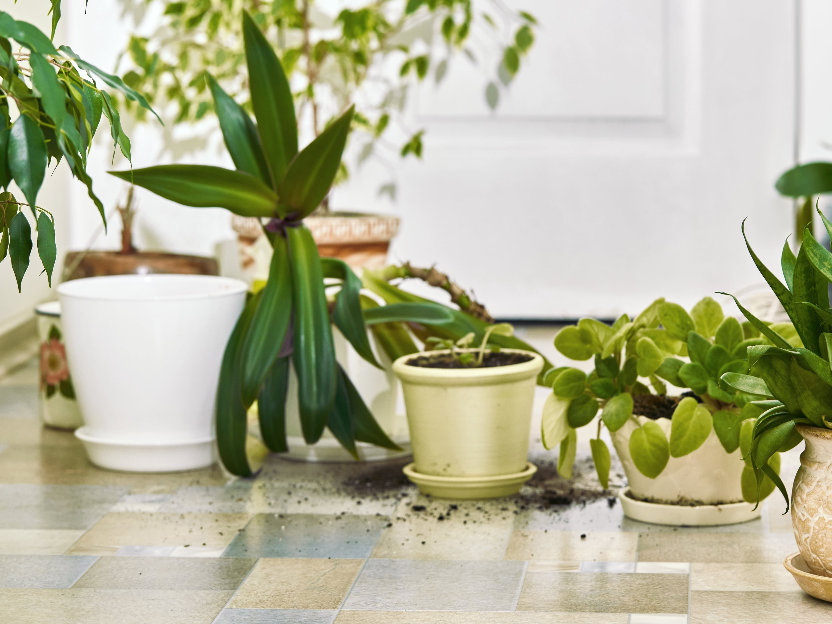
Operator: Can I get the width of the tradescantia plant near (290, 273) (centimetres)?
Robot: 33.1
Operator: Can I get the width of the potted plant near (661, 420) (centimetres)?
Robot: 20.9
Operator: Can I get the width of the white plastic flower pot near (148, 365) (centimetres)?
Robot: 18.2
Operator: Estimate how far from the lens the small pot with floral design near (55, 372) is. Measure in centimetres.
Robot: 176.6
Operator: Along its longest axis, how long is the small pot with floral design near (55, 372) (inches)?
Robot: 5.0
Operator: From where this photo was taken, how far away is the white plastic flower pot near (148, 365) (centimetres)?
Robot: 159.7
